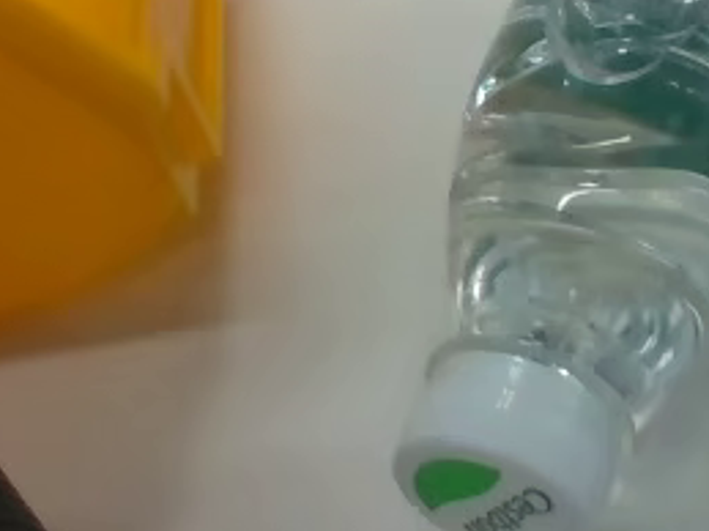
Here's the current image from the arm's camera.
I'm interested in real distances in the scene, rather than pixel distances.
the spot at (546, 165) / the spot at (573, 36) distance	2.5cm
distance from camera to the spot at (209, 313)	32.6cm
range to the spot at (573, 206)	25.0cm
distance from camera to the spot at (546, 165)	25.3cm
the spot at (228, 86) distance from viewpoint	37.0cm
